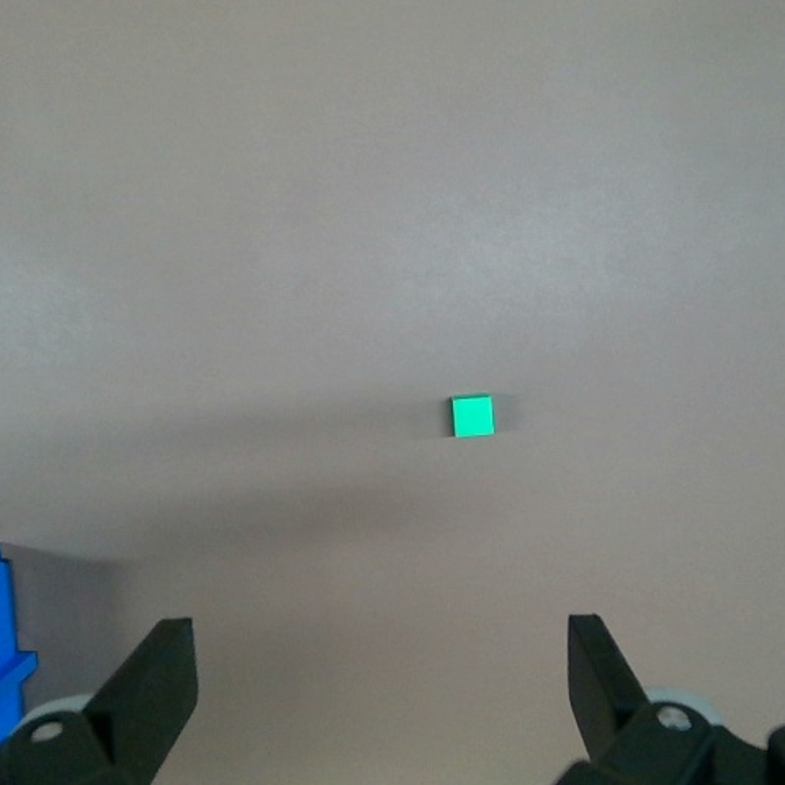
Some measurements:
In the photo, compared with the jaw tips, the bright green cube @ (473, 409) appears higher.
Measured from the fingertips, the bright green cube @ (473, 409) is 42 cm away.
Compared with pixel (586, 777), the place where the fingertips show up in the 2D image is higher.
